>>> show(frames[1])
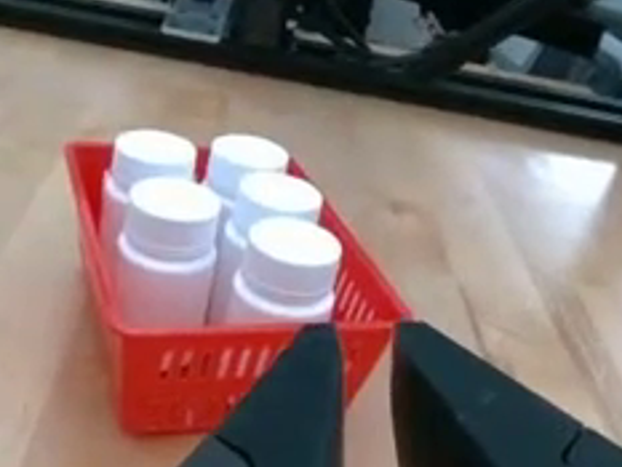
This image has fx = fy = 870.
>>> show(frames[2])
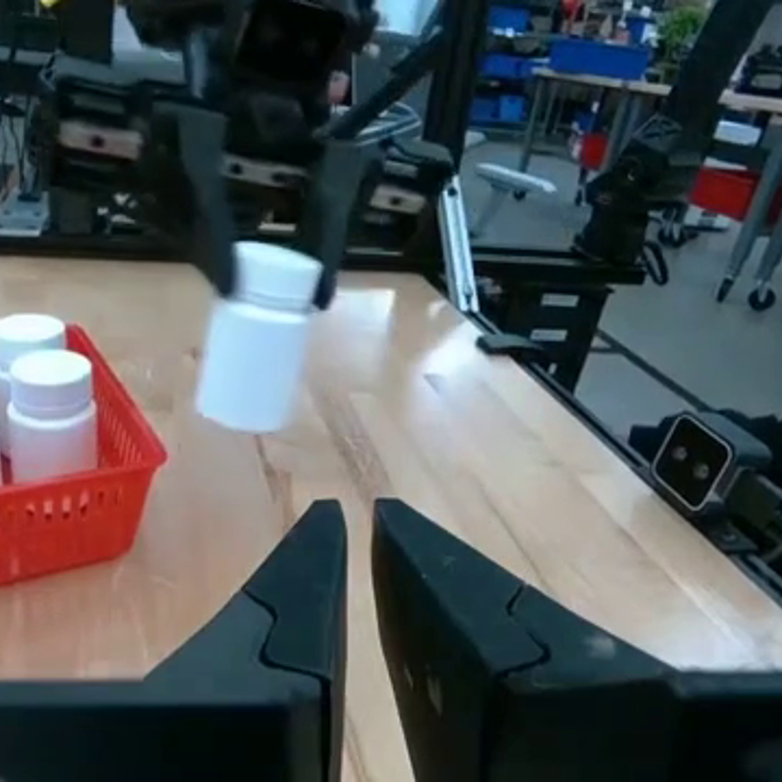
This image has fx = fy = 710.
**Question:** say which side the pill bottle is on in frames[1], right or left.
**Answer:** left

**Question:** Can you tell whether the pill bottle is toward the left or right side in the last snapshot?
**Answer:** left

